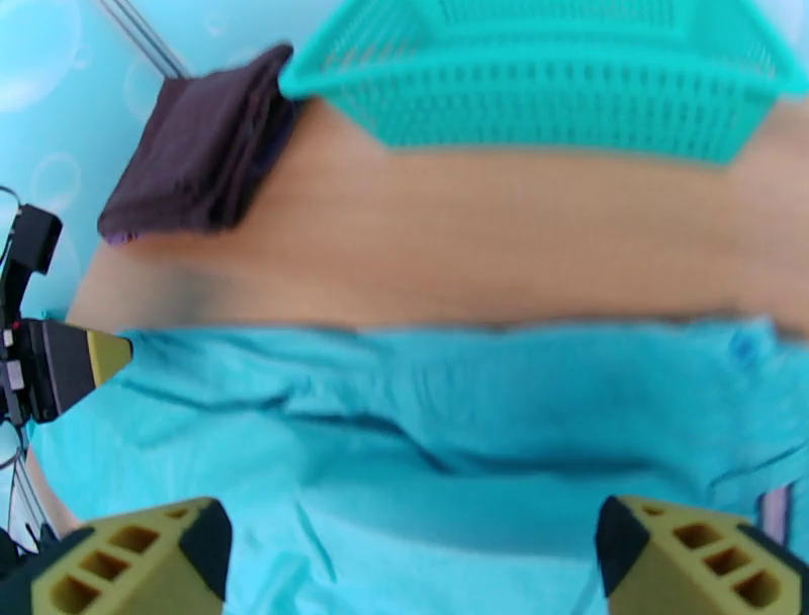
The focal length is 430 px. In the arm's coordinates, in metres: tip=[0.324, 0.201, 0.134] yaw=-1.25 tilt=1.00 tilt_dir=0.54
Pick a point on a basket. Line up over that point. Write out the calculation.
Basket: at (566, 90)
Going straight down, the gripper lands at: (494, 524)
Offset right in the image ≈ 0.073 m
Offset up in the image ≈ 0.211 m
Image right, in the arm's axes = (cos(yaw), sin(yaw)) = (cos(-1.25), sin(-1.25)) = (0.315, -0.949)
Image up, in the arm's axes = (-sin(yaw), cos(yaw)) = (0.949, 0.315)
Move = offset right × image right + offset up × image up = 0.073 × (0.315, -0.949) + 0.211 × (0.949, 0.315) = (0.223, -0.003) m
New position = tip + move = (0.324, 0.201) + (0.223, -0.003) = (0.547, 0.198) m
Length of the move = √(0.223² + (-0.003)²) = 0.223 m
Lined up before the move (within 0.02 m)? 0.223 ≥ 0.02, so no
